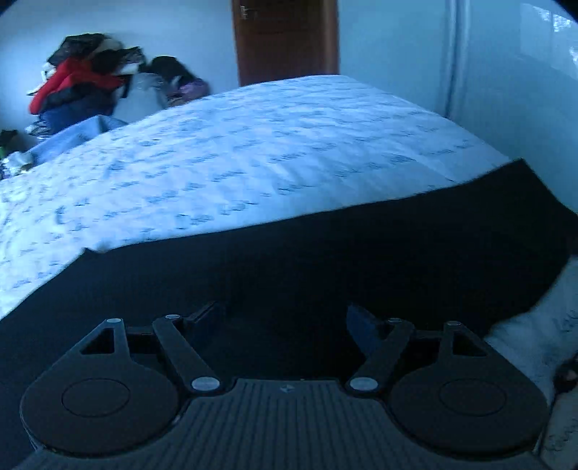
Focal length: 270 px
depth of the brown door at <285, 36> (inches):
74.3
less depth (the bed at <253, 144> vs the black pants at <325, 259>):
black pants
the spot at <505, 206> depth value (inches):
8.6
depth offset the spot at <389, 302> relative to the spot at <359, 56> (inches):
-34.2
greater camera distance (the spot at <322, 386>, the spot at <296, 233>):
spot at <296, 233>
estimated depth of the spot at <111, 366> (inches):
2.3
